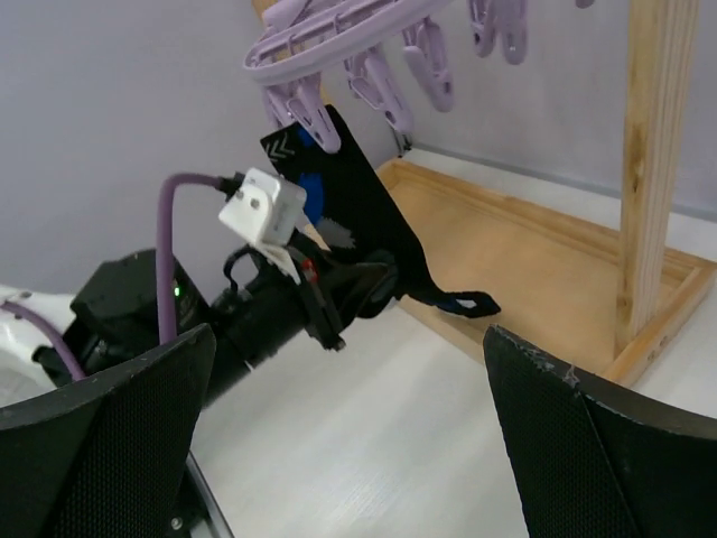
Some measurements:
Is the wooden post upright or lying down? Upright
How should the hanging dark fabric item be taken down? Support the fabric and squeeze the peg open before pulling it away, so that it doesn't stretch or snag.
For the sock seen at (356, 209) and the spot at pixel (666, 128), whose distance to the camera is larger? the sock seen at (356, 209)
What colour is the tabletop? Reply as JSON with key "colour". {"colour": "white"}
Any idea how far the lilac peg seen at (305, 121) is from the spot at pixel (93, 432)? 0.309 m
